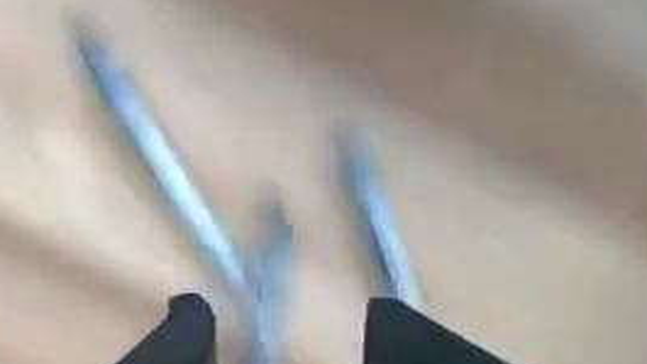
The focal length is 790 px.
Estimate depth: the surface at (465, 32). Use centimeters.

Somewhere near 21.5 centimeters.

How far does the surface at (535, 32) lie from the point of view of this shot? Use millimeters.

Maybe 215 millimeters.

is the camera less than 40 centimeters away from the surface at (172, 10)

yes

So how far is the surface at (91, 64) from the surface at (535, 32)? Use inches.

Roughly 4.7 inches in a straight line.

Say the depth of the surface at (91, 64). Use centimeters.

21.9 centimeters or so.

